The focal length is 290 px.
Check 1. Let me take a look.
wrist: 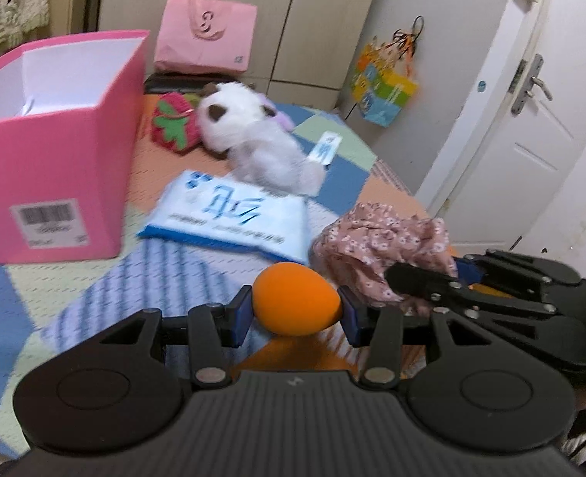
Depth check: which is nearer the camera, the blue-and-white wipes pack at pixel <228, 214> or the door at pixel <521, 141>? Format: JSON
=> {"value": "blue-and-white wipes pack"}
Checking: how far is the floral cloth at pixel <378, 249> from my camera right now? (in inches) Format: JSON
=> {"value_in": 7.1}
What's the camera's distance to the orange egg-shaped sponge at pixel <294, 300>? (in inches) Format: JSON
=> {"value_in": 5.4}
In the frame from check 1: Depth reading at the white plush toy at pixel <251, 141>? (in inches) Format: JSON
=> {"value_in": 9.4}
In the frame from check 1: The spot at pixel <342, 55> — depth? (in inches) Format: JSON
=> {"value_in": 42.0}
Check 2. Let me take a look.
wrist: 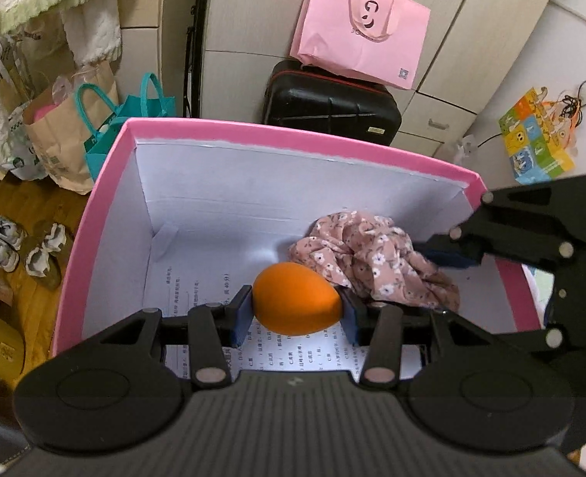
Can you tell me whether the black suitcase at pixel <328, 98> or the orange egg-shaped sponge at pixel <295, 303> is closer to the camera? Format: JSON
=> {"value": "orange egg-shaped sponge"}
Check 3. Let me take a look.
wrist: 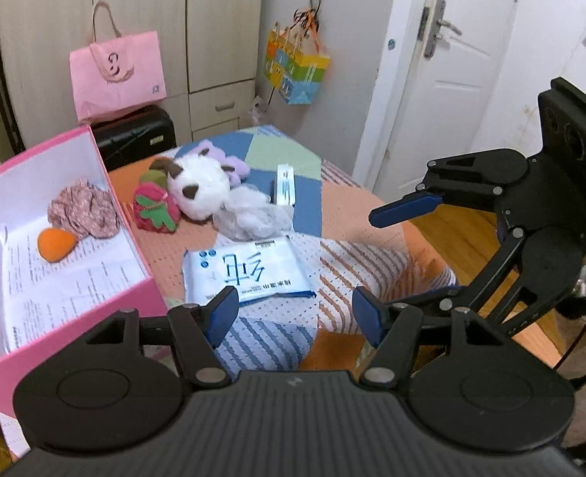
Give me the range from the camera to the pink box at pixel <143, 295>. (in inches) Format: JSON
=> {"value_in": 6.5}
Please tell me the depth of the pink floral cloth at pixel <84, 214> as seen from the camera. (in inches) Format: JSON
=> {"value_in": 11.3}
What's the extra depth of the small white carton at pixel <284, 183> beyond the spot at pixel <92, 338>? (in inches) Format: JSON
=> {"value_in": 11.3}
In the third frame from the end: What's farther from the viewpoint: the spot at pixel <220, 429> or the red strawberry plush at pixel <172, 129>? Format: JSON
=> {"value": "red strawberry plush at pixel <172, 129>"}
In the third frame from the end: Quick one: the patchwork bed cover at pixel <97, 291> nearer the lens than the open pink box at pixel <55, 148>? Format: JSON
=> {"value": false}
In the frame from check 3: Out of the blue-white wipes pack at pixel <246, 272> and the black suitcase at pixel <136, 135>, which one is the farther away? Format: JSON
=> {"value": "black suitcase"}
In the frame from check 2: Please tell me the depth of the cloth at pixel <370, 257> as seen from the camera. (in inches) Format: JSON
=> {"value_in": 5.2}
